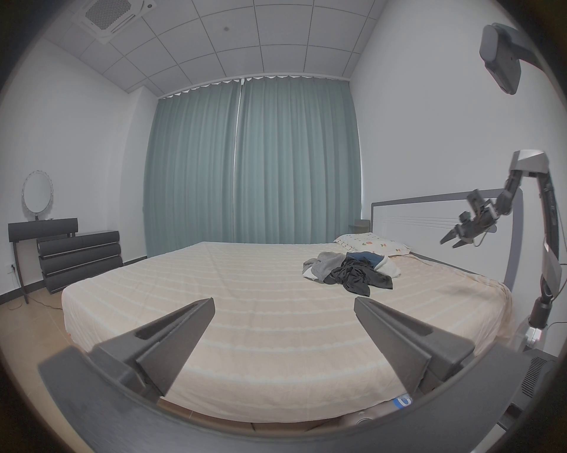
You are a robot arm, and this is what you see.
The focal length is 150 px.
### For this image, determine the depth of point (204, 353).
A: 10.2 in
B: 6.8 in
A

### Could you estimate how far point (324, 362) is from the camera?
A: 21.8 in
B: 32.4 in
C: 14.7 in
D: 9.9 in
D

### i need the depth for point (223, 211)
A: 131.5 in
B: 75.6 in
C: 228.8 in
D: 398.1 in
B

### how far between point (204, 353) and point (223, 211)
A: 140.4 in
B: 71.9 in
B

